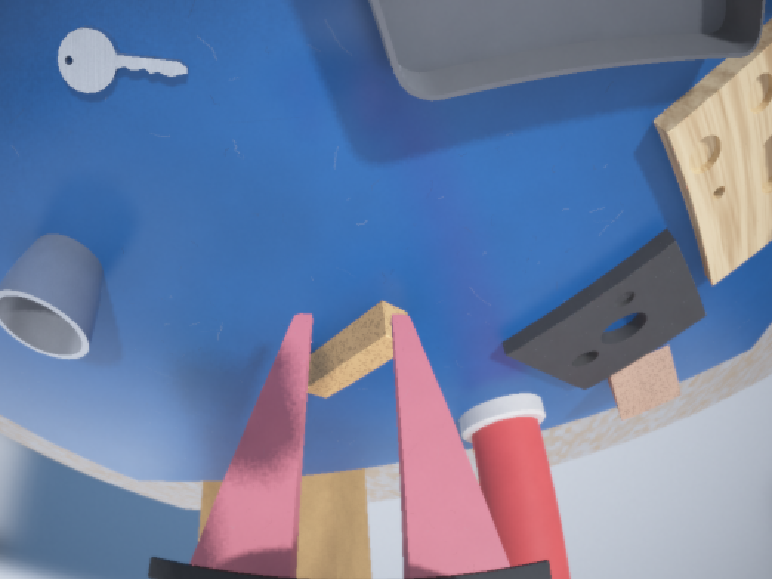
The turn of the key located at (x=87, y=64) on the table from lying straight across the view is 4°.
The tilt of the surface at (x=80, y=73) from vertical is 90°.
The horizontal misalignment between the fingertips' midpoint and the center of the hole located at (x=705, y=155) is 184 millimetres.
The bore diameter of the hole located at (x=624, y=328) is 42 millimetres.
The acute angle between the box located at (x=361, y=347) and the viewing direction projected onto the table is 47°.
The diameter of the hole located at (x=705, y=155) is 24 millimetres.
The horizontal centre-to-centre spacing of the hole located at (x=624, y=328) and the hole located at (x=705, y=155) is 156 millimetres.
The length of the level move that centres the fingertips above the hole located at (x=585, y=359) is 242 millimetres.
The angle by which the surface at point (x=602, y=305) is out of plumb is 89°.
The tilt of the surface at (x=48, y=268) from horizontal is 82°.
